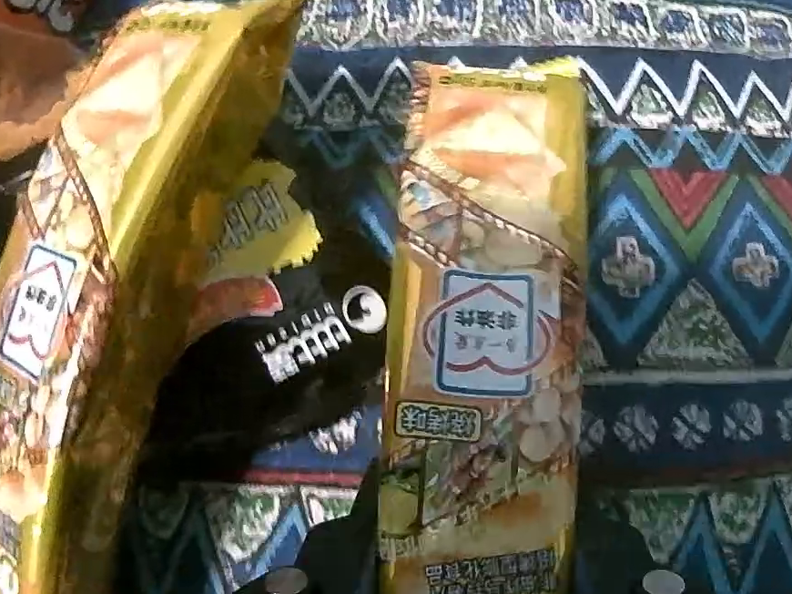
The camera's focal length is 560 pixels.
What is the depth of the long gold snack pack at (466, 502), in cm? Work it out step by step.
Actual size: about 3.4 cm
Edges: (379, 498), (573, 507)
Size in pixels = sqrt((573 - 379)^2 + (507 - 498)^2) = 194 px
Distance = focal length * actual size / size in pixels = 560 * 3.4 / 194 = 9.8 cm
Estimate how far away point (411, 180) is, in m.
0.104
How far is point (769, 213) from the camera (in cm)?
14.1
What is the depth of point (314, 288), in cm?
12.0
